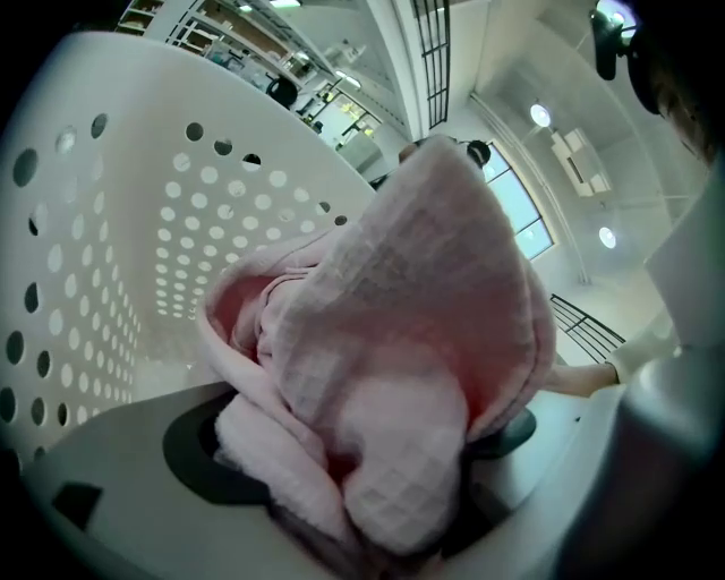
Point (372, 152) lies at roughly 3.93 m from the camera.
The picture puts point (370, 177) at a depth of 4.48 m.
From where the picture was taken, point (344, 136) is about 4.34 m away.
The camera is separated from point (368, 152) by 3.96 m.
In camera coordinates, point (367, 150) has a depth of 3.94 m.
